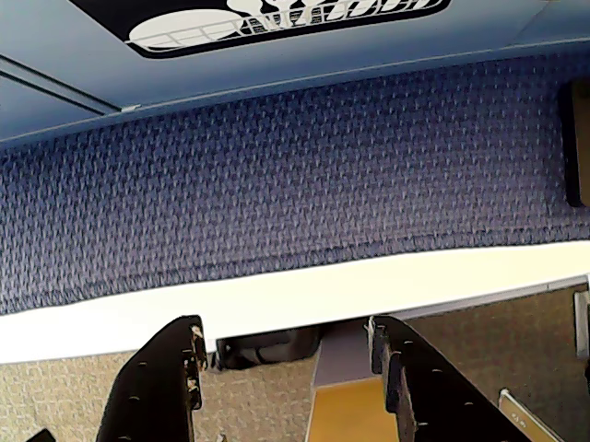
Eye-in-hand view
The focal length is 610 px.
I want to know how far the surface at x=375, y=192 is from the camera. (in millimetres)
Around 329 millimetres
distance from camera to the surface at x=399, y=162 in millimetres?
Around 327 millimetres
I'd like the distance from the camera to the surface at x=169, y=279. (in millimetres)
Around 342 millimetres
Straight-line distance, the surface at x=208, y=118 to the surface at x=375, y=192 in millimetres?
Around 100 millimetres
